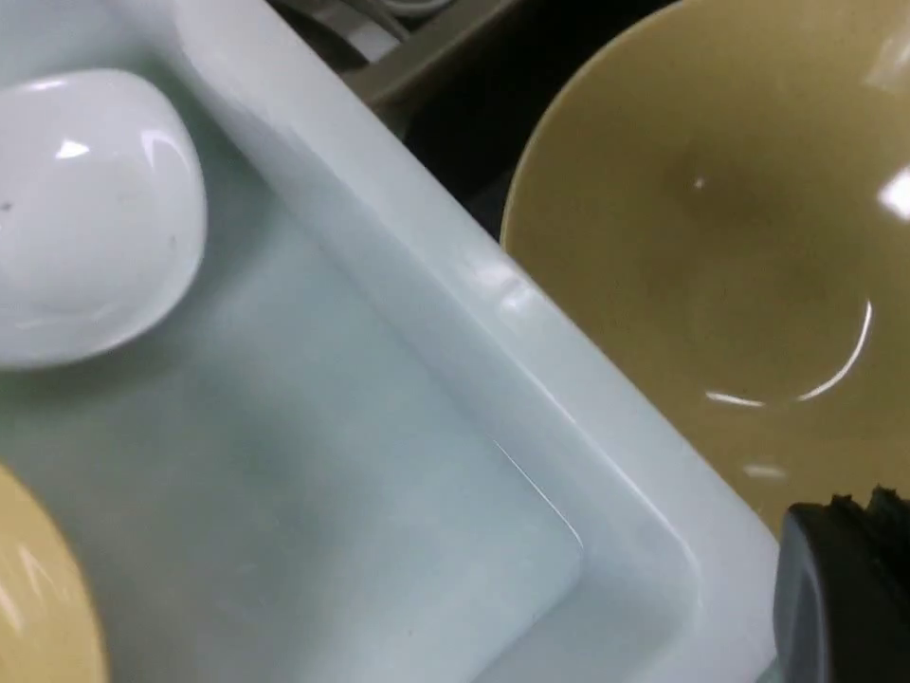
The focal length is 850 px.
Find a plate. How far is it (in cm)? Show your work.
Pixel: (47, 219)
Edges: (65, 73), (65, 363)
Span in pixels = 363 - 73 = 290 px
Real span: about 12.6 cm
Distance = focal length * real span / span in pixels = 850 * 12.6 / 290 = 36.9 cm
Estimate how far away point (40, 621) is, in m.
0.287
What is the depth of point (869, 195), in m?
0.370
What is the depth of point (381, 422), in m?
0.368
